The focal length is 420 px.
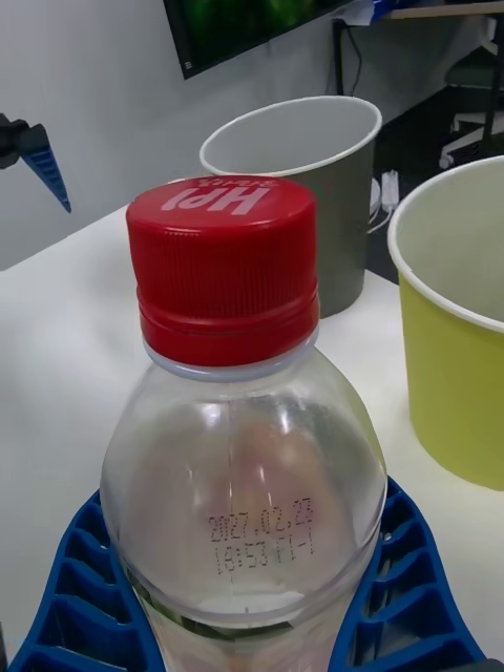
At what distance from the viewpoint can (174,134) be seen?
194.2 centimetres

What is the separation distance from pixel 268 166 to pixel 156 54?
5.109ft

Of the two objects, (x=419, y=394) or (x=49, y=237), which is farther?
(x=49, y=237)

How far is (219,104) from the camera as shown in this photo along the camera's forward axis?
198.6cm

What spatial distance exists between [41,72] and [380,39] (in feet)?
5.971

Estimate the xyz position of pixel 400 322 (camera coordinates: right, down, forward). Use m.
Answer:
(0.201, -0.022, 0.543)

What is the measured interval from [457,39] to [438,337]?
3241 millimetres

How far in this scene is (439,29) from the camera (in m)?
2.476

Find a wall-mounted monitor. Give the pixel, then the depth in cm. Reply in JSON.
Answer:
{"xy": [242, 26], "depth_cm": 148.9}

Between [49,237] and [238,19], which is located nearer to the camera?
[238,19]

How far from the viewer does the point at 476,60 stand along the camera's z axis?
1.894 m

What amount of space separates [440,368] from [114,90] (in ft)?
6.230

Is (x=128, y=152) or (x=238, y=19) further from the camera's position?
(x=128, y=152)

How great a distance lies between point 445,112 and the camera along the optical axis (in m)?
2.701

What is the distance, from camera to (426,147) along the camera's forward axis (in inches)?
95.92

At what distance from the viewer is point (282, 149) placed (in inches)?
22.51

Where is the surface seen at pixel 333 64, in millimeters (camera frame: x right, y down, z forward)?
(467, -1501, 2229)

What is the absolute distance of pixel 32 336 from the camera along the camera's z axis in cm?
70.8
